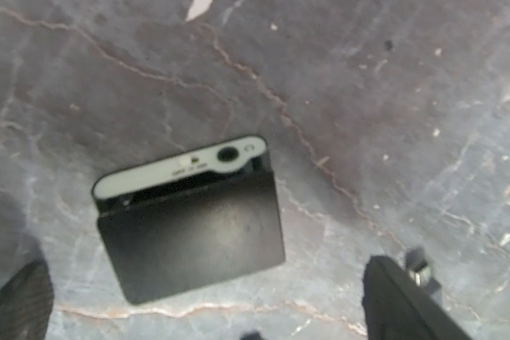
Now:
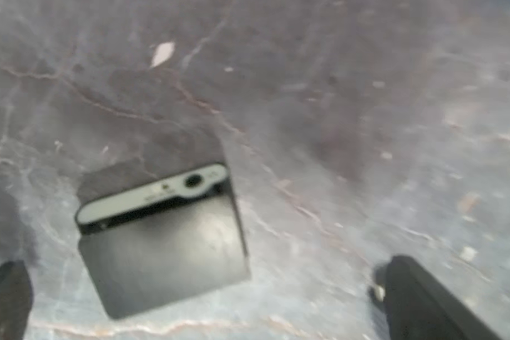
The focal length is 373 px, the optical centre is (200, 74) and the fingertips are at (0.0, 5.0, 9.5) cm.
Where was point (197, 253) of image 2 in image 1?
[230, 236]
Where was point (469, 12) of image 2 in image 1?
out of view
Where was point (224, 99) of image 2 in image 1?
[266, 62]
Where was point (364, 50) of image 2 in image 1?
[427, 11]
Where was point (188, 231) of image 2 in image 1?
[222, 212]
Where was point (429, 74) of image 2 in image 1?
[495, 42]
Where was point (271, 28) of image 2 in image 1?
out of view
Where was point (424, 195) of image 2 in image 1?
[469, 177]
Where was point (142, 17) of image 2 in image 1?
out of view
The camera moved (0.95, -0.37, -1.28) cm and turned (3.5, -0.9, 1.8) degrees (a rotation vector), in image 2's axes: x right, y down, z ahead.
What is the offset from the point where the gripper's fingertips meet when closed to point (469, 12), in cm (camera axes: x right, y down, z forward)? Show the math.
In image 1: out of view, so can't triangulate
Depth ≈ 9.8 cm
Right of the camera = (x - centre x) · depth / focal length = (469 - 200) · 9.8 / 373 = 7.1 cm
Down from the camera = (y - centre y) · depth / focal length = (12 - 74) · 9.8 / 373 = -1.6 cm
Offset = (right, down, depth) - fingertips = (7.1, -1.6, 9.8) - (0.0, 5.0, 9.5) = (7.1, -6.6, 0.3) cm
Would closing now pinch that exact spot? no
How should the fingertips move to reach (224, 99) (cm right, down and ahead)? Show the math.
In image 1: (266, 62)
Lens distortion: small
Without the rotation = (266, 62) rotated by (-3.5, 0.9, -1.8) degrees = (272, 83)
Parallax in x = 272 - 224 = 48 px
Pixels from centre = 272 - 200 = 72 px
Depth = (focal length · move right - pixels from centre · move ahead) / parallax = (373 · 0.95 - 72 · (-1.28)) / 48 = (354.35 - (-92.16)) / 48 = 446.51 / 48 = 9.3 cm
Right of the camera = (x - centre x) · depth / focal length = (224 - 200) · 9.3 / 373 = 0.6 cm
Down from the camera = (y - centre y) · depth / focal length = (99 - 74) · 9.3 / 373 = 0.6 cm
Offset = (right, down, depth) - fingertips = (0.6, 0.6, 9.3) - (0.0, 5.0, 9.5) = (0.6, -4.4, -0.2) cm
Would closing now pinch that exact spot? no
